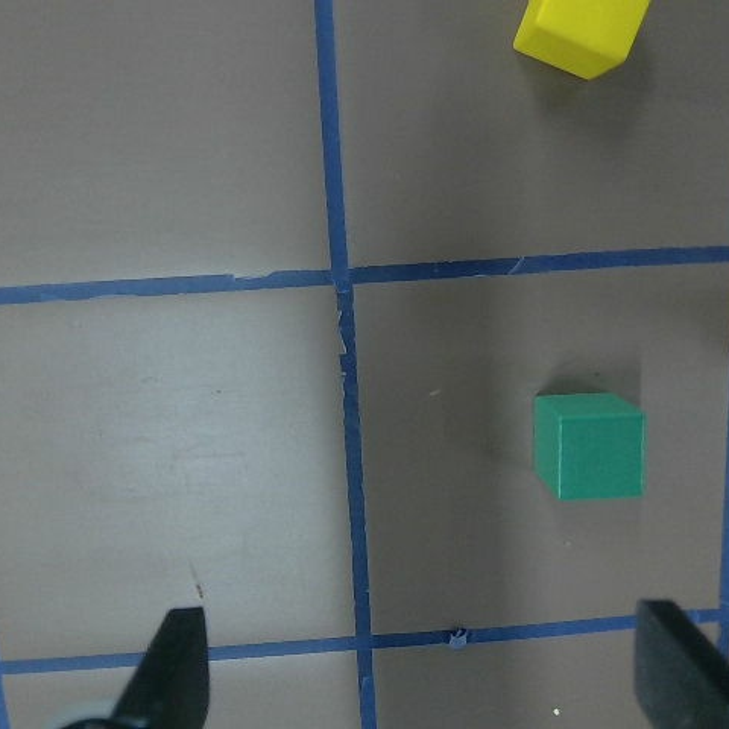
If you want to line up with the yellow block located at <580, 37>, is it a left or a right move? I'm going with right.
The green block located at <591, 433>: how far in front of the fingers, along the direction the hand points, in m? The green block located at <591, 433> is 0.228 metres ahead.
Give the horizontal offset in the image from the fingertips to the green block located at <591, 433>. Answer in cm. About 11.2 centimetres right.
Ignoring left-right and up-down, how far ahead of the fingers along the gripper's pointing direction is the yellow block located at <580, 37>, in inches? Looks like 8.3 inches.
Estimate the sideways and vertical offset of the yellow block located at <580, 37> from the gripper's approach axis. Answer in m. To line the gripper up with the yellow block located at <580, 37> in its own frame, it should move 0.094 metres right and 0.198 metres up.
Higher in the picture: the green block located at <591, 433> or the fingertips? The green block located at <591, 433> is higher in the picture.
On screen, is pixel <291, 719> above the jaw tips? No.
